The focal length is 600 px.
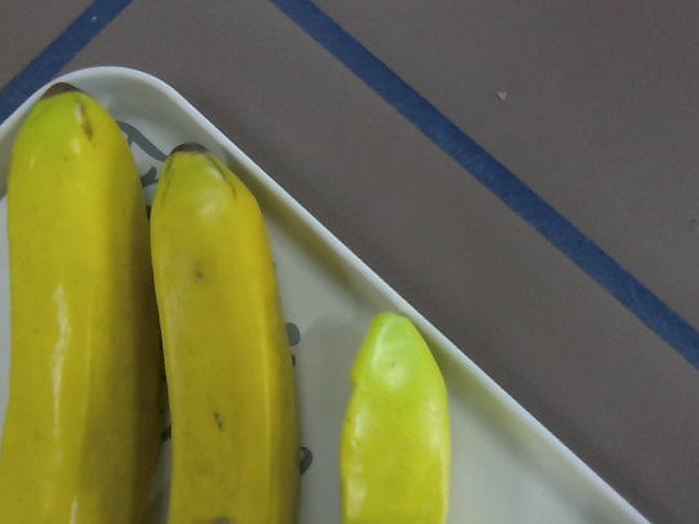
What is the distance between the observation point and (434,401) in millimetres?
167

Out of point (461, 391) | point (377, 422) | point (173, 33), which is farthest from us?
point (173, 33)

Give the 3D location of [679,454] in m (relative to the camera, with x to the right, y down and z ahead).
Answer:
(0.105, 0.061, 0.188)

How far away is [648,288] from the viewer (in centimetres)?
19.5

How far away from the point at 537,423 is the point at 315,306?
0.079m

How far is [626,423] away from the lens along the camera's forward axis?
0.622 feet

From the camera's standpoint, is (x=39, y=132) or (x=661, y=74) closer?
(x=39, y=132)

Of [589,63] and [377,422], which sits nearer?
[377,422]

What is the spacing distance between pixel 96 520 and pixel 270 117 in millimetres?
133

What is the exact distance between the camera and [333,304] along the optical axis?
0.197 meters

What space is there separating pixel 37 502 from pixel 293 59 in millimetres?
155

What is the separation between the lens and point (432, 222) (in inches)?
7.89

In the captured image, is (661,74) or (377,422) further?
(661,74)

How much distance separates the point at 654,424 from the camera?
7.45 inches

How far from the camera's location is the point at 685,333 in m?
0.193

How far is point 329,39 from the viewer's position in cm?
21.0

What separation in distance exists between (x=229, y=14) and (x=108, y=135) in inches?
2.65

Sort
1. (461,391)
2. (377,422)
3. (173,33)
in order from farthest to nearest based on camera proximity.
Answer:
1. (173,33)
2. (461,391)
3. (377,422)

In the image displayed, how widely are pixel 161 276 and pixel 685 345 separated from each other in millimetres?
166

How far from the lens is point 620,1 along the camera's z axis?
209 mm

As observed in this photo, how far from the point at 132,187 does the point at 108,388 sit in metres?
0.060

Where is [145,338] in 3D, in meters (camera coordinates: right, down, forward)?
(-0.060, 0.023, 0.178)

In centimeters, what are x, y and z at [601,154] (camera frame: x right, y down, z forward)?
(8.7, -3.7, 20.1)
